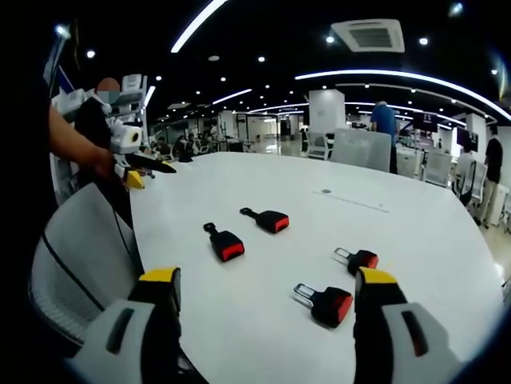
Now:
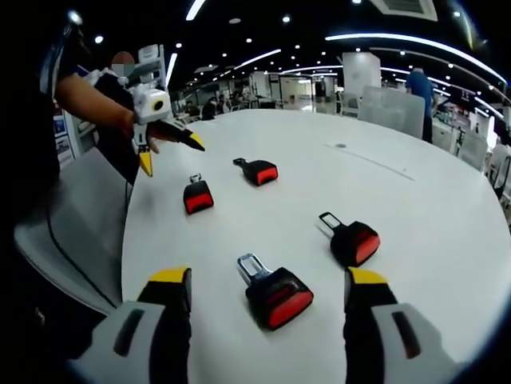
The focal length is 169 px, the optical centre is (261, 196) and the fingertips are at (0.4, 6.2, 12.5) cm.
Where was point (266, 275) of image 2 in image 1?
[319, 295]
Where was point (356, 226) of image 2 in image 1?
[362, 253]
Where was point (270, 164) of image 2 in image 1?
[281, 214]
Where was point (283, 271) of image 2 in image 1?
[331, 289]
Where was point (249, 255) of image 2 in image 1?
[300, 285]
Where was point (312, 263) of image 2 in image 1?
[339, 283]
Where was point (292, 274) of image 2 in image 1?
[337, 289]
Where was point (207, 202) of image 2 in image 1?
[240, 250]
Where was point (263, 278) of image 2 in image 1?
[319, 296]
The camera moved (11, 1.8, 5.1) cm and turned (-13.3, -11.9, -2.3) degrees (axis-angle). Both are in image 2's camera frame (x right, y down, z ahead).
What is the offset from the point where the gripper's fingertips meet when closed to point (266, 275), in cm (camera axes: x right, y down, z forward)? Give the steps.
Match in image 1: (319, 295)
Lens distortion: too large to triangulate
Estimated depth ≈ 14.8 cm
Right of the camera ≈ 0.4 cm
Down from the camera ≈ 7.5 cm
From the fingertips = (right, down, depth) − fingertips = (0.4, 7.5, 14.8) − (0.4, 6.2, 12.5) = (0.0, 1.3, 2.3) cm
Between the fingers? no
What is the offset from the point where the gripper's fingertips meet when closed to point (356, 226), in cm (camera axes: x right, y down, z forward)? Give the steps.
Match in image 1: (362, 253)
Lens distortion: too large to triangulate
Estimated depth ≈ 16.7 cm
Right of the camera ≈ 10.7 cm
Down from the camera ≈ 3.4 cm
From the fingertips = (right, down, depth) − fingertips = (10.7, 3.4, 16.7) − (0.4, 6.2, 12.5) = (10.3, -2.8, 4.2) cm
Between the fingers? no
